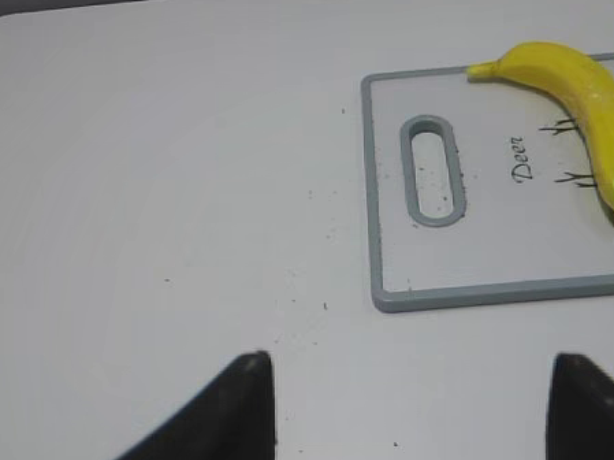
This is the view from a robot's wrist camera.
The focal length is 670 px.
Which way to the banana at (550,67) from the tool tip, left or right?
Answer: Right
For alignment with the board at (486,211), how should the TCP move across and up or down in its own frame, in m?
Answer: Right 0.055 m, then down 0.074 m
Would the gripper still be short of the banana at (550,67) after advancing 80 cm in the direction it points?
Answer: No
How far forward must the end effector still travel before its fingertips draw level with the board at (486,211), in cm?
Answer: ~31.9 cm
